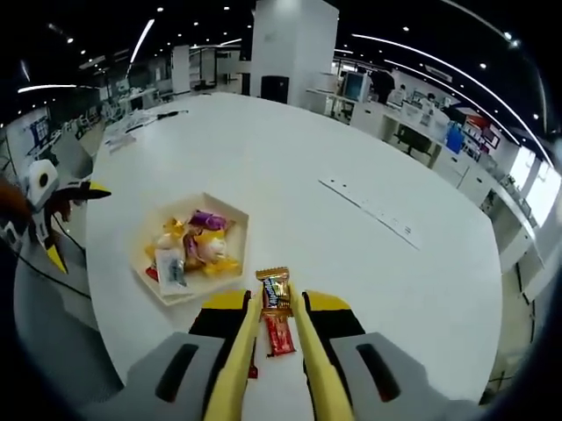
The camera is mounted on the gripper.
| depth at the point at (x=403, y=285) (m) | 0.264 |
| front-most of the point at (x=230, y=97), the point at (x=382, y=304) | point at (x=382, y=304) |
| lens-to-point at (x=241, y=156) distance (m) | 0.529 |
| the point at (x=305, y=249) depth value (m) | 0.314 |
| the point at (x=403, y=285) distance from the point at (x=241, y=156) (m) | 0.523 |
